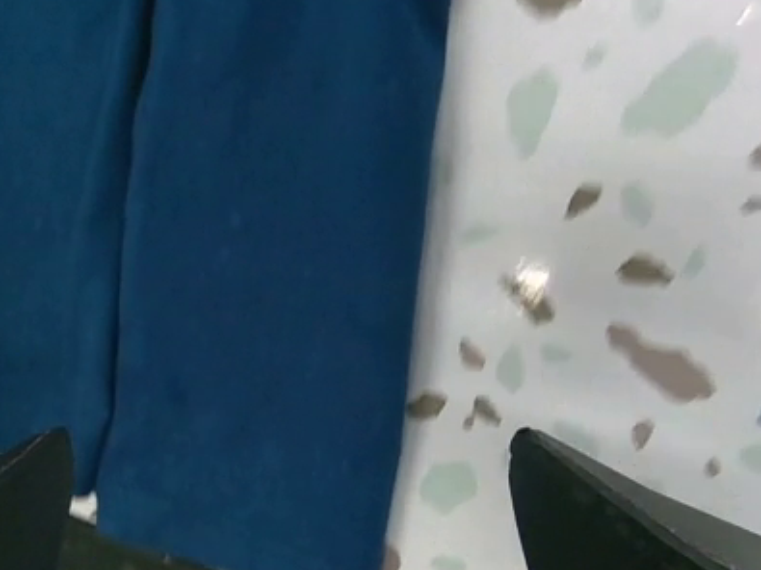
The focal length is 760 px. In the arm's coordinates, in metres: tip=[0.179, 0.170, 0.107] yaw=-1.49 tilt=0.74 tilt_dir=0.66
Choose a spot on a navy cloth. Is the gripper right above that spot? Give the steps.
Navy cloth: at (189, 272)
Spot straight below the gripper: (434, 335)
Gap right in the picture: about -0.083 m
Gap up in the picture: about 0.014 m
Picture right, in the arm's axes = (cos(yaw), sin(yaw)) = (cos(-1.49), sin(-1.49)) = (0.081, -0.997)
Picture up, in the arm's axes = (-sin(yaw), cos(yaw)) = (0.997, 0.081)
Move = gap right * picture right + gap up * picture up = -0.083 * (0.081, -0.997) + 0.014 * (0.997, 0.081) = (0.007, 0.084) m
New position = tip + move = (0.179, 0.170) + (0.007, 0.084) = (0.186, 0.254) m
Distance to move = sqrt(0.007^2 + 0.084^2) = 0.084 m
Lined up (within 0.02 m)? 0.084 >= 0.02, so no
